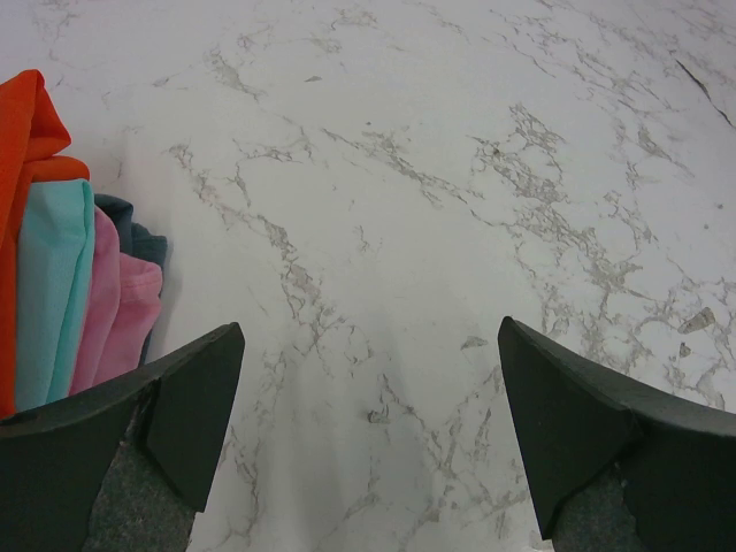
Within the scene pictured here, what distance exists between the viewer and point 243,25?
0.365m

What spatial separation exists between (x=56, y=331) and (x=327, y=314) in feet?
0.390

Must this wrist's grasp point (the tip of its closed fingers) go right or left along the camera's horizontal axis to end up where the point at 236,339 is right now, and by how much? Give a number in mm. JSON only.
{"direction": "left", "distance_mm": 42}

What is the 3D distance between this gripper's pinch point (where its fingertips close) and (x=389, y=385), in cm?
7.9

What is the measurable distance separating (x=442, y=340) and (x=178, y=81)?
0.880ft

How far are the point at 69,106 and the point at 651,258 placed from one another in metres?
0.393

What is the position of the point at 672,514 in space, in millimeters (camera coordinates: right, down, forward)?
(44, 35, 65)

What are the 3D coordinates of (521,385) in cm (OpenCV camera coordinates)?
(4.2, 3.1, 12.9)

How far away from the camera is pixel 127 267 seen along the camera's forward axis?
0.214 metres

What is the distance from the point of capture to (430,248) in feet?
0.857

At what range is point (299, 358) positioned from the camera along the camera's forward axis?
22.5 cm

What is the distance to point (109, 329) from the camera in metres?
0.192

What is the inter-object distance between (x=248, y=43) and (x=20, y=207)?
0.245 m

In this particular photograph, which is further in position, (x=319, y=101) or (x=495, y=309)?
(x=319, y=101)

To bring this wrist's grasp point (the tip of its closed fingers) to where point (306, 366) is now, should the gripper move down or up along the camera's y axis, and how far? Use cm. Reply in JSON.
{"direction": "down", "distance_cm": 2.5}

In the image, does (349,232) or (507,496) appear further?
(349,232)

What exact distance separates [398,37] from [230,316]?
0.882 ft

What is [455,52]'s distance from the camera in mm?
358

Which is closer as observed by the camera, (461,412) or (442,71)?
(461,412)

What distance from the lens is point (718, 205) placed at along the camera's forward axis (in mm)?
286

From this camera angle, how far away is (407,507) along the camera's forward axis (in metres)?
0.193

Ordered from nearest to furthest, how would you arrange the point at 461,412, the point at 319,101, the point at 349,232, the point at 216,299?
1. the point at 461,412
2. the point at 216,299
3. the point at 349,232
4. the point at 319,101

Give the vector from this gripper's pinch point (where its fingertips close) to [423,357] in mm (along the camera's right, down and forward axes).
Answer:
(26, 22, 79)

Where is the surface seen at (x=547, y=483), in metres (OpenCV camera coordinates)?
(0.042, 0.050, 0.109)

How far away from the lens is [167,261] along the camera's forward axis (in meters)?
0.250

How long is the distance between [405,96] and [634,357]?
22.8cm

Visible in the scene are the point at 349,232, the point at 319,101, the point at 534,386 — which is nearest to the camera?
the point at 534,386
